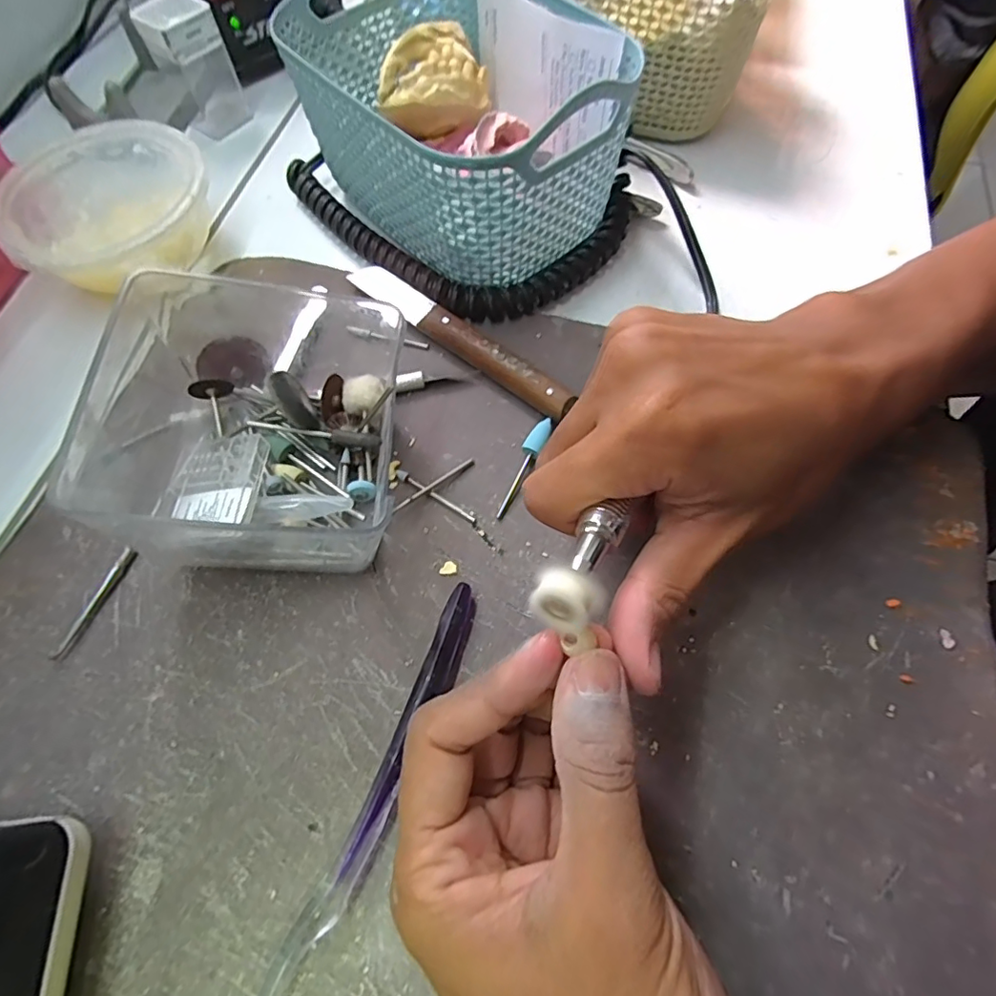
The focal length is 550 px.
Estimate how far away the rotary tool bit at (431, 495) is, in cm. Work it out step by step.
Opposite edges: (394, 508), (477, 522)
True size: about 3.7 cm
Size in pixels = sqrt((477 - 394)^2 + (522 - 508)^2) = 84 px
Depth = focal length * true size / size in pixels = 550 * 3.7 / 84 = 24.2 cm
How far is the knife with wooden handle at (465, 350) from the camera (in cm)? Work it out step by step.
Opposite edges: (357, 270), (567, 410)
True size: about 12.2 cm
Size in pixels = sqrt((567 - 357)^2 + (410 - 270)^2) = 252 px
Depth = focal length * true size / size in pixels = 550 * 12.2 / 252 = 26.6 cm
